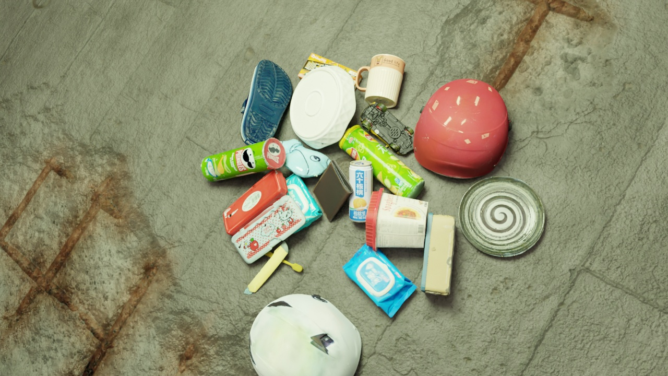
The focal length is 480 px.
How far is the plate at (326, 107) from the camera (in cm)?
115.8
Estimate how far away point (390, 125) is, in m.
1.125
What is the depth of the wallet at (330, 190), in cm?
111.7
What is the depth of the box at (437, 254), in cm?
102.7
